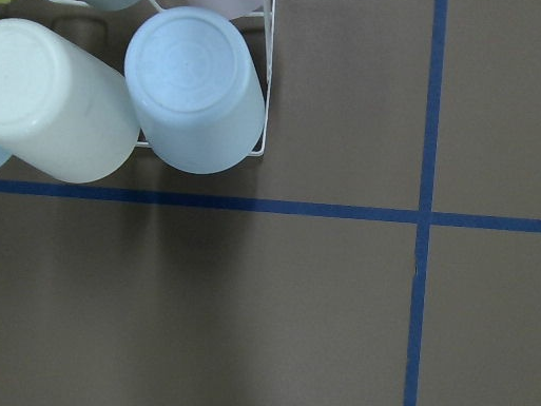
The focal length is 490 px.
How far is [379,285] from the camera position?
37.4 cm

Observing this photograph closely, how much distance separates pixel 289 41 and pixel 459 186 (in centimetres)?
17.1

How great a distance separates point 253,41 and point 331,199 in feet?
0.45

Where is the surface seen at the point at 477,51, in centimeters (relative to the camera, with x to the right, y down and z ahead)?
(15.8, -11.6, 37.9)

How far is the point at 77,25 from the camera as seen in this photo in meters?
0.38

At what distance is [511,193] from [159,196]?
0.27 metres

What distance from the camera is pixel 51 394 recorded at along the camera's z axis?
370 millimetres

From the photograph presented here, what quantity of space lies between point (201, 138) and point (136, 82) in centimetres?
3.9

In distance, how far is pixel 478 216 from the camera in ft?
1.23

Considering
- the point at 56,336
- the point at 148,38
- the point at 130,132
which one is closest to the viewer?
the point at 148,38

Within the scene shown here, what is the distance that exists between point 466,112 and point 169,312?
27.5 cm

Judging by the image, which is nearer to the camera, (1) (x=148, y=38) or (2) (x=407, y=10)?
(1) (x=148, y=38)

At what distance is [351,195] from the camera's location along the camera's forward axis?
376 millimetres

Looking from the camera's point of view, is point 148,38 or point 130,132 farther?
point 130,132

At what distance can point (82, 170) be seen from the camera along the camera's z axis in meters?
0.27

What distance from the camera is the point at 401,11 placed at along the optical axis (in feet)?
1.25

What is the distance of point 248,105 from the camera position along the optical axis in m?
0.24

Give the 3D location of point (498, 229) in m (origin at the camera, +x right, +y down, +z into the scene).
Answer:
(0.173, 0.020, 0.376)

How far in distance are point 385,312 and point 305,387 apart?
3.30 inches

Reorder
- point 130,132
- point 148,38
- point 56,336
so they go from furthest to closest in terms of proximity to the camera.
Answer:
point 56,336 > point 130,132 > point 148,38

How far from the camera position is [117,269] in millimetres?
373

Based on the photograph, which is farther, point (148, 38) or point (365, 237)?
point (365, 237)

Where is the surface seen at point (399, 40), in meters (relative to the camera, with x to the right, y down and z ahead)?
(0.099, -0.125, 0.379)
